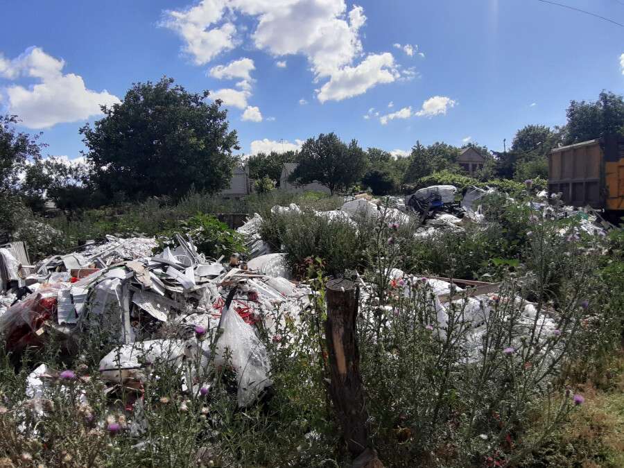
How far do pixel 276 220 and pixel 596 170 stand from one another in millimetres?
7082

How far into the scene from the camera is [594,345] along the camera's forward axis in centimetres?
291

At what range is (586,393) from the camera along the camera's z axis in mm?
2627

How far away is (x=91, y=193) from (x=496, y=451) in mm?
20494

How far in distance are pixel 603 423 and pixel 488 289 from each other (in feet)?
5.20

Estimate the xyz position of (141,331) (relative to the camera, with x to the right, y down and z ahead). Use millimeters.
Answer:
(-1475, 847, 3365)

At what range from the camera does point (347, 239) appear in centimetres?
546

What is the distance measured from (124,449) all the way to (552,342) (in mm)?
2141

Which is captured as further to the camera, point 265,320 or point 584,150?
point 584,150

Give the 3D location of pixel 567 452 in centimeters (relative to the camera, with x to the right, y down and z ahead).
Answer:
(138, 118, 210)

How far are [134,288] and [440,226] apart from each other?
6003 millimetres

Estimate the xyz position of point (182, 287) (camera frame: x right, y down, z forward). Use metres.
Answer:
(-1.29, 0.53, 3.87)

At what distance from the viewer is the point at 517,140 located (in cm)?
5234

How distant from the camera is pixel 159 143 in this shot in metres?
19.2

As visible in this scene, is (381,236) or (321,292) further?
(321,292)

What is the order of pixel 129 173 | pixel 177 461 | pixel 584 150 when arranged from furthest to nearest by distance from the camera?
1. pixel 129 173
2. pixel 584 150
3. pixel 177 461

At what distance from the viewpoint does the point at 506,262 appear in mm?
4543

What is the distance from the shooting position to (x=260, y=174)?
53.5 m

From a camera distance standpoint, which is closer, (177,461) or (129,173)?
(177,461)

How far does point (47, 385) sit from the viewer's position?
2047mm

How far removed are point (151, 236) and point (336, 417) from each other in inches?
291

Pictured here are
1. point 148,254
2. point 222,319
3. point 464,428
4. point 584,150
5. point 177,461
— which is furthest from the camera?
point 584,150

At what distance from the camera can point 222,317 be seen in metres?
2.51
